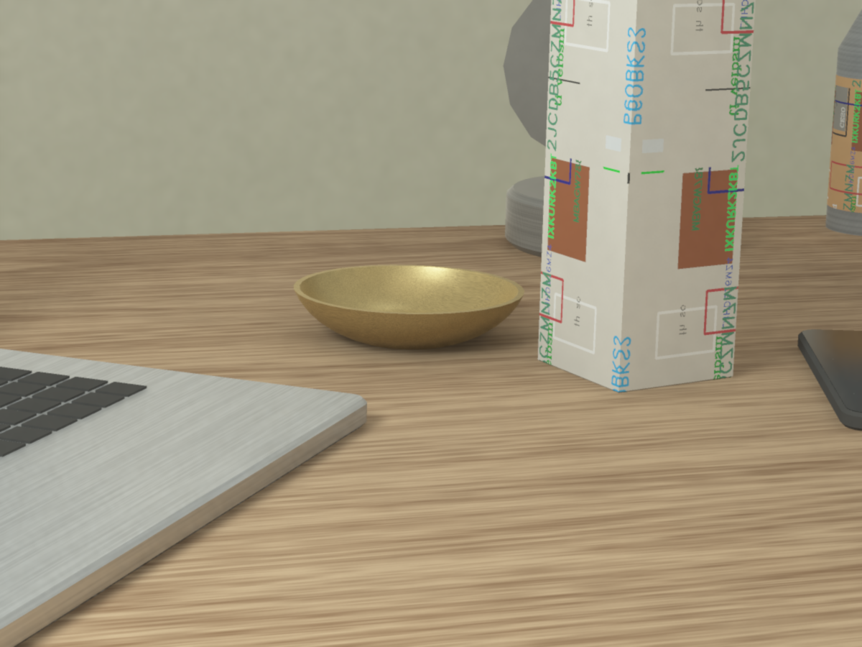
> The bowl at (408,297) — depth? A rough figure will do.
Measured from the camera, the bowl at (408,297) is 106 cm away.
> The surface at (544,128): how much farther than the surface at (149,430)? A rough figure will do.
The surface at (544,128) is more remote from the camera than the surface at (149,430) by 41 cm.
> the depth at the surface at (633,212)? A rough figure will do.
In camera coordinates, the surface at (633,212) has a depth of 90 cm.
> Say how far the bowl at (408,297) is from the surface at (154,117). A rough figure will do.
distance from the bowl at (408,297) to the surface at (154,117) is roughly 265 cm
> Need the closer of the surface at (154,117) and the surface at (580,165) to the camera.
Of the surface at (154,117) and the surface at (580,165), the lower depth value goes to the surface at (580,165).
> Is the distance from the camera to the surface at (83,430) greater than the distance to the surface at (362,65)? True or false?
False
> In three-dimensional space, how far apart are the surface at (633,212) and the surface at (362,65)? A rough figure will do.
As the crow flies, the surface at (633,212) to the surface at (362,65) is 296 cm.
